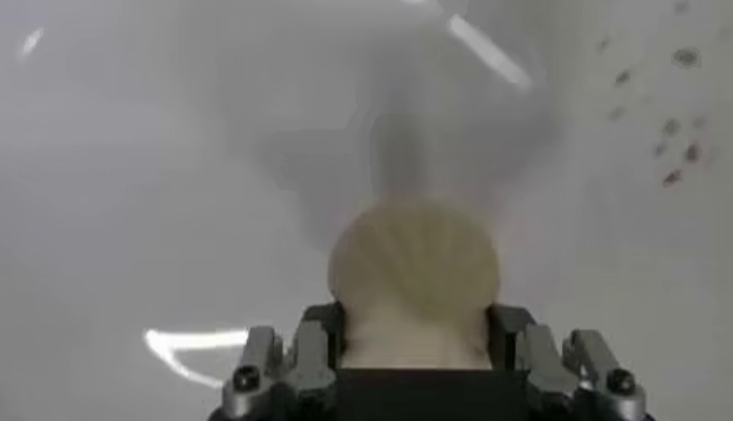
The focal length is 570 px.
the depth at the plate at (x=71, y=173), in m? Depth: 0.290 metres.
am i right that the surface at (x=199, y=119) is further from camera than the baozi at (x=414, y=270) Yes.
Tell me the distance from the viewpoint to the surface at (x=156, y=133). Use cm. Depth: 29.3 centimetres.
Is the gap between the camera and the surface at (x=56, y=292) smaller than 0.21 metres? No.
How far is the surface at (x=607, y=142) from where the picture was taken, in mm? Its depth is about 313 millimetres.
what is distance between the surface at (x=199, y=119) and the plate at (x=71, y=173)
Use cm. My estimate is 6.9 centimetres.
